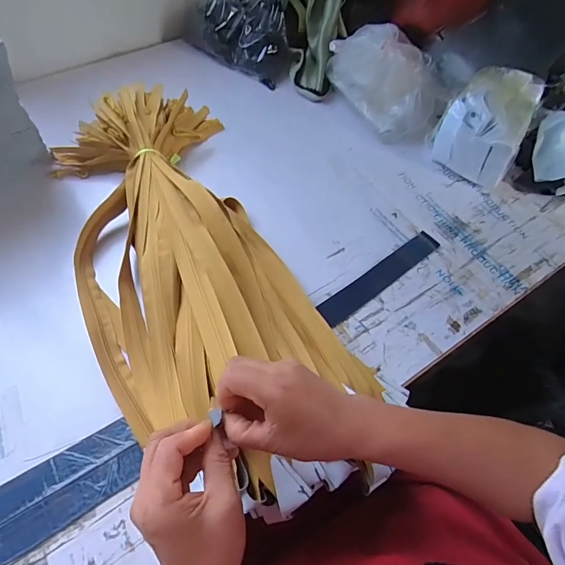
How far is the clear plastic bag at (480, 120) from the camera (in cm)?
69.4
